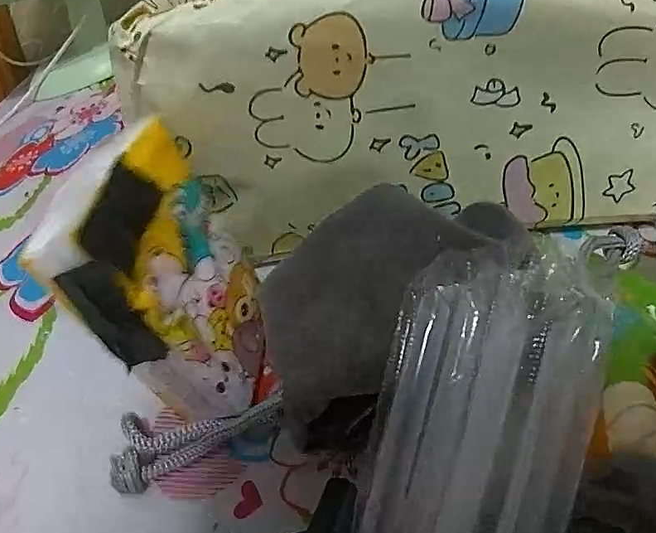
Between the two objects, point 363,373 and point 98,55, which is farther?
point 98,55

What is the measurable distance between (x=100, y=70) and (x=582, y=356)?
0.47m

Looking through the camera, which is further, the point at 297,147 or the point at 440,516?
the point at 297,147

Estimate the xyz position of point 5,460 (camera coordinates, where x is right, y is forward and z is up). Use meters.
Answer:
(-0.117, 0.144, -0.059)

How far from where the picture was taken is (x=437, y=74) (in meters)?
0.13

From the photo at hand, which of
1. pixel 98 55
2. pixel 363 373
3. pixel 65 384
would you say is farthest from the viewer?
pixel 98 55

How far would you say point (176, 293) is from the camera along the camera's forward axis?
0.12 metres

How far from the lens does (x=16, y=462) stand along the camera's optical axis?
0.14m

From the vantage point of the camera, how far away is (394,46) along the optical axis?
12.7cm

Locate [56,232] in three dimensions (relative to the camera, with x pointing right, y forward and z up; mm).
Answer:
(-56, 94, 9)

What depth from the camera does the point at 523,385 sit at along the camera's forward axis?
0.07 metres

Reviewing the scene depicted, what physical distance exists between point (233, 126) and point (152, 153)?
2.7cm

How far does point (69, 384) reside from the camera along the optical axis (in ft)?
0.54

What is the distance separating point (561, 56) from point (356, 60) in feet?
0.20

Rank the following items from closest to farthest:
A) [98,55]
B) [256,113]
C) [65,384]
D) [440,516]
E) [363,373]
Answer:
[440,516], [363,373], [256,113], [65,384], [98,55]

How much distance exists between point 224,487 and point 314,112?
105 mm

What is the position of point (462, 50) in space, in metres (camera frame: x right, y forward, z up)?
(0.034, 0.130, 0.062)

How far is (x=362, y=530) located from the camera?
0.09 meters

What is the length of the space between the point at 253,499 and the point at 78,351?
0.09 meters

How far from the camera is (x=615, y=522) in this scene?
0.10m

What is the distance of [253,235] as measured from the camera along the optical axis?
6.73 inches

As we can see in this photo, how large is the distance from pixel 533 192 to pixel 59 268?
147mm
